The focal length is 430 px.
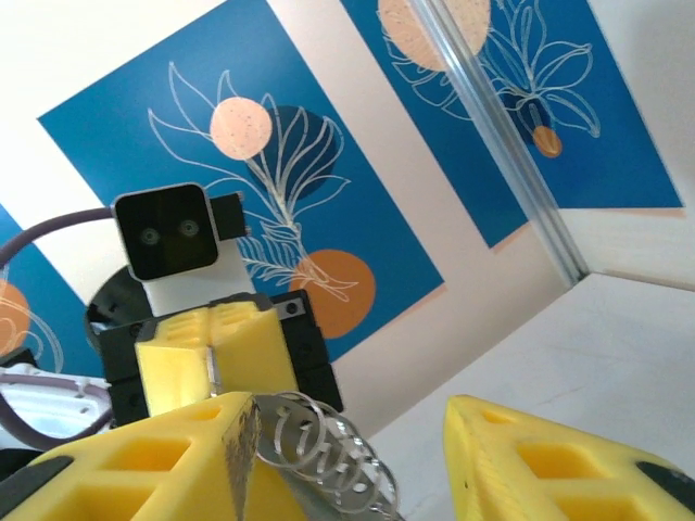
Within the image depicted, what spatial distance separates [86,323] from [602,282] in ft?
2.555

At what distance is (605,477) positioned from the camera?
61mm

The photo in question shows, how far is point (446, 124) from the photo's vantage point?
2.547 feet

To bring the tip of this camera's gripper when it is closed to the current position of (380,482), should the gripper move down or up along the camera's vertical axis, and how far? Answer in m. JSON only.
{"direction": "down", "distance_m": 0.032}

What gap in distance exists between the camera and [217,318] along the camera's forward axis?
0.529ft

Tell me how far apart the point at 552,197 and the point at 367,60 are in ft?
1.374

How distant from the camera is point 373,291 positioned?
0.784 meters

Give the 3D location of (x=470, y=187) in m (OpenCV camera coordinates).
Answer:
(0.235, -0.137, 0.798)

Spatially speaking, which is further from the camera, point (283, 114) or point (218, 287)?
point (283, 114)

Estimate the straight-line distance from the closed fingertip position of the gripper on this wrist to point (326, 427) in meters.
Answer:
0.030

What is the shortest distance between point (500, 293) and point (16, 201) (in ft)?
2.794

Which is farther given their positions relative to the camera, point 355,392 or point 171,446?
point 355,392

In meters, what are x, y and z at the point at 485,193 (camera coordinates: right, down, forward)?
(0.266, -0.126, 0.805)

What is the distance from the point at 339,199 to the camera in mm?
757

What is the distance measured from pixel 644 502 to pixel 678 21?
0.552m

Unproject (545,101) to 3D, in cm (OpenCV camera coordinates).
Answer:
(31.0, -24.6, 65.6)

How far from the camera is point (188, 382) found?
129mm

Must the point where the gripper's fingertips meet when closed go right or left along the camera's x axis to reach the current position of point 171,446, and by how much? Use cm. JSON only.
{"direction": "left", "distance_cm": 3.1}

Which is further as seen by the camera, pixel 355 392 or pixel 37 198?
pixel 355 392

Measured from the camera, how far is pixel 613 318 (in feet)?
2.121

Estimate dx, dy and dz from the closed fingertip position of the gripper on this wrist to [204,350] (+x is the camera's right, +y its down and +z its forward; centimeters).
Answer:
(-4.4, -0.7, 3.4)

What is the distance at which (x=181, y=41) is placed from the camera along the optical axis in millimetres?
681

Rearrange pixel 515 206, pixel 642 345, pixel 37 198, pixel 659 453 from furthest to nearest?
pixel 515 206, pixel 37 198, pixel 642 345, pixel 659 453

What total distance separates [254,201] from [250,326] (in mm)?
611

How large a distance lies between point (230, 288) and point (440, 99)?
67.1 centimetres

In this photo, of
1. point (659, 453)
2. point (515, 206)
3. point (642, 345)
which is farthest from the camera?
point (515, 206)

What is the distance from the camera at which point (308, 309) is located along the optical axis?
22.4 cm
